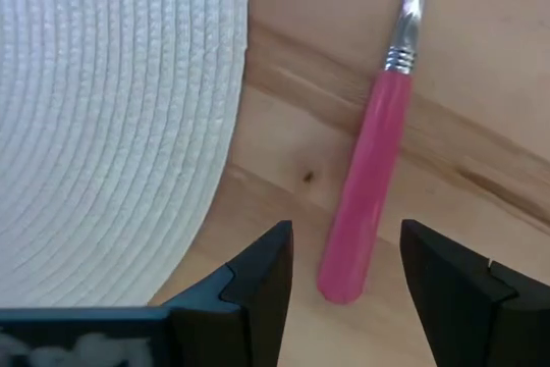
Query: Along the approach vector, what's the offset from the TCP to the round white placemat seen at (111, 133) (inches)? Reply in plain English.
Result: About 1.5 in, forward only.
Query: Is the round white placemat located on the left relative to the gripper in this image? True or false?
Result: True
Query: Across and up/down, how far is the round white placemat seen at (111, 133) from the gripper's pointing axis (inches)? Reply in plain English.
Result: To line the gripper up with the round white placemat seen at (111, 133) in its own frame, it should move 3.9 in to the left and 1.0 in up.
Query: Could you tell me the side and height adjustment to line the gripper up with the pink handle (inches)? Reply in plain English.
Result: The offset is 0.2 in to the right and 0.5 in up.
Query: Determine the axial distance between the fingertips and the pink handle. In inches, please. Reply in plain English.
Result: 1.0 in ahead.
